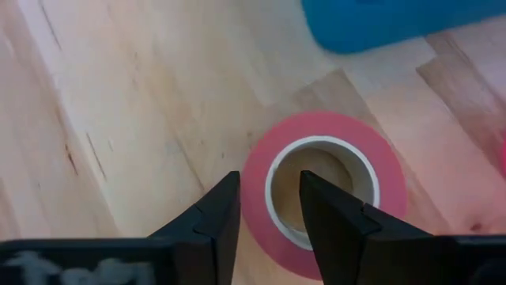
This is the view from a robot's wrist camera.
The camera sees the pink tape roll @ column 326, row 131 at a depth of 0.098 m.
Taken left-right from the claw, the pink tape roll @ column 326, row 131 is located 0.018 m right.
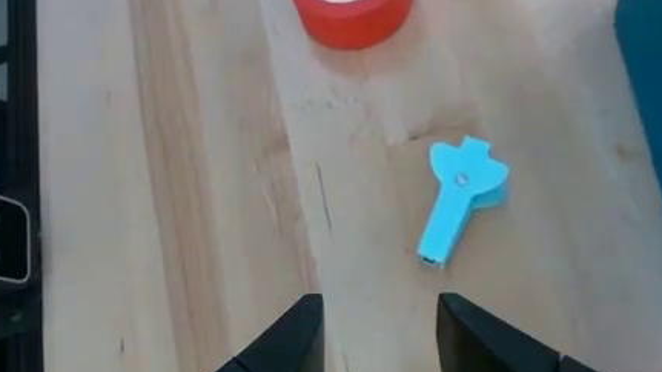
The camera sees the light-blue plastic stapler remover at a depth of 0.202 m.
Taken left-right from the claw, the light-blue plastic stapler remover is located 0.040 m right.
